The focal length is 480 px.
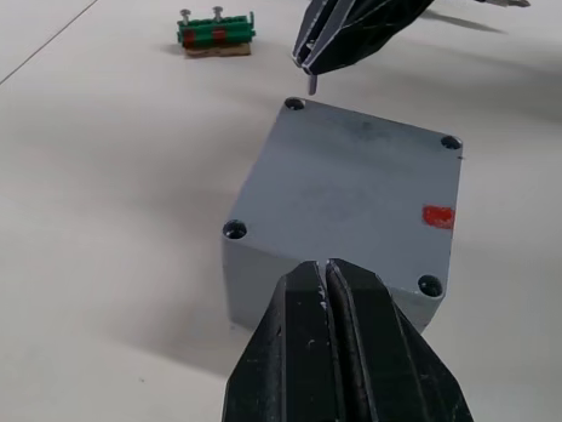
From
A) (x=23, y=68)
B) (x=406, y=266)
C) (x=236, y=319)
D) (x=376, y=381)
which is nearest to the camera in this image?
(x=376, y=381)

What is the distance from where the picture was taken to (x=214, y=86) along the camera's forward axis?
0.292 metres

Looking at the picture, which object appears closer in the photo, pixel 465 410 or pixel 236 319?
pixel 465 410

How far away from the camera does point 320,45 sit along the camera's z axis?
170 millimetres

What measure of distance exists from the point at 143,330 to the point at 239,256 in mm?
62

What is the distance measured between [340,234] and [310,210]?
14 millimetres

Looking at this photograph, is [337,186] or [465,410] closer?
[465,410]

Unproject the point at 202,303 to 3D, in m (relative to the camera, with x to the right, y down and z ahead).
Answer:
(-0.033, 0.039, 0.197)

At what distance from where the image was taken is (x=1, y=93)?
0.281 m

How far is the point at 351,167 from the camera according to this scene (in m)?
0.173

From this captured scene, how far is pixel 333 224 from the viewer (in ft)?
0.511

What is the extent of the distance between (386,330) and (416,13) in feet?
0.465

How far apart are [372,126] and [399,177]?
2.7 centimetres

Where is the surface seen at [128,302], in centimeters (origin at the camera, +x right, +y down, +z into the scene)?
(-6.3, 3.8, 19.6)

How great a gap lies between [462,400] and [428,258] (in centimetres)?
9.0

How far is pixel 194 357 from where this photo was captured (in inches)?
7.18

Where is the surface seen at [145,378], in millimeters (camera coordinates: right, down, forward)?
(-51, 63, 176)

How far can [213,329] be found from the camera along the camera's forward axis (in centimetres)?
19.0

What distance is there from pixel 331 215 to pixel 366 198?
0.015 metres

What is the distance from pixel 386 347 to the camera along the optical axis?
0.066m

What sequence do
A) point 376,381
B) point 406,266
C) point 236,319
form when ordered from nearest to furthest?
point 376,381 < point 406,266 < point 236,319

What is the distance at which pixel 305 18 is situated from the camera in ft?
0.588
